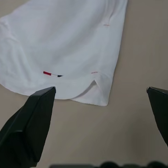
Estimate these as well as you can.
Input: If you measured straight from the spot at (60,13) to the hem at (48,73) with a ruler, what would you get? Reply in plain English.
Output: Just about 12.6 cm.
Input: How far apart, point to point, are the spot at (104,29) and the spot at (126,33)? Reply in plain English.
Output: They're about 3.8 cm apart.
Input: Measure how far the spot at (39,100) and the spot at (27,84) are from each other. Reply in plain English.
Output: 16.5 cm
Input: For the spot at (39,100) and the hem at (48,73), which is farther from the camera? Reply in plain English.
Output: Probably the hem at (48,73).
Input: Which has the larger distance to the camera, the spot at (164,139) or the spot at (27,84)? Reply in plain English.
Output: The spot at (27,84), by depth.
